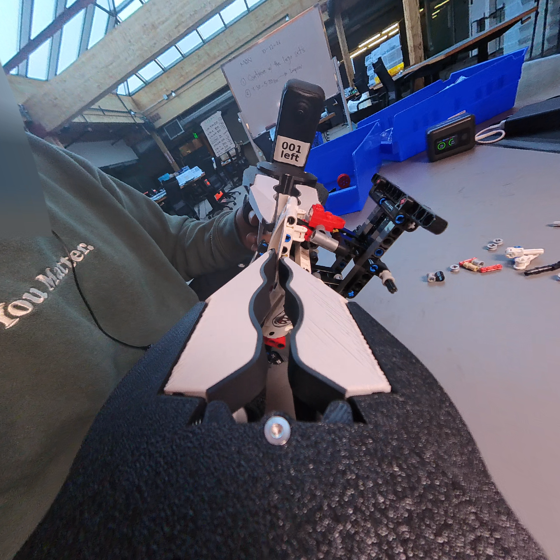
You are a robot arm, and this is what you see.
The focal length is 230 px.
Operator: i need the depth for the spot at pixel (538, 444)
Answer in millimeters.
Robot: It's roughly 123 millimeters from the lens.
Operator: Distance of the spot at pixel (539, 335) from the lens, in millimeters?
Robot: Maybe 161 millimeters.
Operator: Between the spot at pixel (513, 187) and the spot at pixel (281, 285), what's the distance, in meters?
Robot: Close to 0.367 meters.
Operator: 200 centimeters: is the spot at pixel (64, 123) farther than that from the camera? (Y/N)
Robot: Y
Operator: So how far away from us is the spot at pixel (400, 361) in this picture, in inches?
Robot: Roughly 2.8 inches.
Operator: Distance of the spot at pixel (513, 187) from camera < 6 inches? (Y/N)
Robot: N
